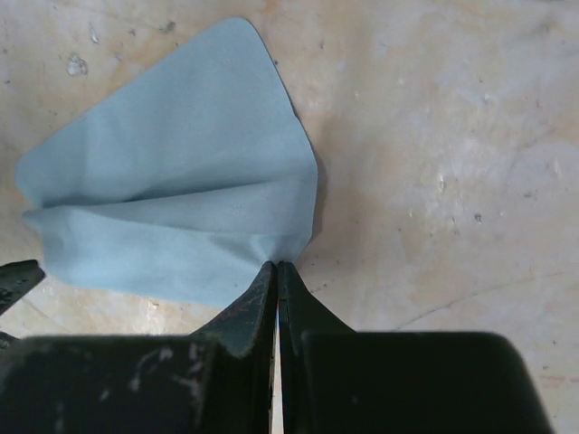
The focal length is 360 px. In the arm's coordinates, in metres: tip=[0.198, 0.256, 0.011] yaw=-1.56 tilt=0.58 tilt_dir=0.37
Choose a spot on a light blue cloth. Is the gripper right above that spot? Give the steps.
Light blue cloth: pixel (179, 184)
Going straight down, the gripper lands at: (281, 265)
Gap right in the picture ≈ -0.044 m
Gap up in the picture ≈ 0.033 m
Picture right, in the arm's axes = (cos(yaw), sin(yaw)) = (cos(-1.56), sin(-1.56)) = (0.011, -1.000)
Picture up, in the arm's axes = (-sin(yaw), cos(yaw)) = (1.000, 0.011)
Move = gap right × picture right + gap up × picture up = -0.044 × (0.011, -1.000) + 0.033 × (1.000, 0.011) = (0.033, 0.044) m
Target = tip + move = (0.198, 0.256) + (0.033, 0.044) = (0.231, 0.300) m
Length of the move = √(0.033² + 0.044²) = 0.055 m
Lined up (within 0.02 m)? 0.055 ≥ 0.02, so no
